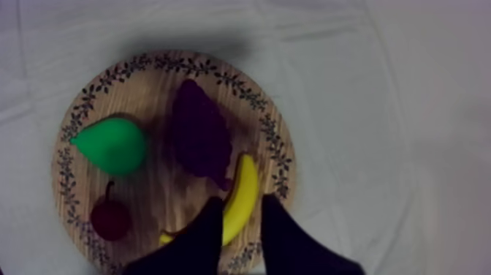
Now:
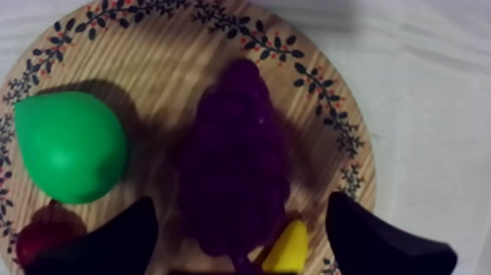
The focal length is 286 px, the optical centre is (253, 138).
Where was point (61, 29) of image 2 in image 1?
[87, 92]
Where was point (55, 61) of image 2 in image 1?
[89, 110]
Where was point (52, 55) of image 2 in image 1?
[86, 107]
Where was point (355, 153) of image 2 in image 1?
[264, 108]
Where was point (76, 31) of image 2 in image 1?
[96, 90]
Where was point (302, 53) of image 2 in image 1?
[215, 66]
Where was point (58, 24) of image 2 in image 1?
[84, 89]
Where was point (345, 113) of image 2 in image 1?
[250, 89]
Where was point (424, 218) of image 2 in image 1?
[336, 136]
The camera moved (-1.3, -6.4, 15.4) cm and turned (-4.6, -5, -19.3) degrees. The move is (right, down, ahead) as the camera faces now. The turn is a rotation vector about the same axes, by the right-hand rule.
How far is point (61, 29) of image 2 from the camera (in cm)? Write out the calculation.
In image 1: (87, 92)
Lens distortion: too large to triangulate
Depth ≈ 14.3 cm
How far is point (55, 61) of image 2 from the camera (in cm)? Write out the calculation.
In image 1: (89, 110)
Lens distortion: too large to triangulate
Depth ≈ 14.7 cm
